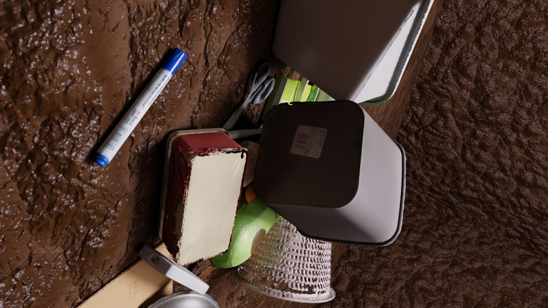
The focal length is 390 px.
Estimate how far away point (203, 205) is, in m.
0.467
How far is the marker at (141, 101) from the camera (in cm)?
40.4
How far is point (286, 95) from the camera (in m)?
0.735
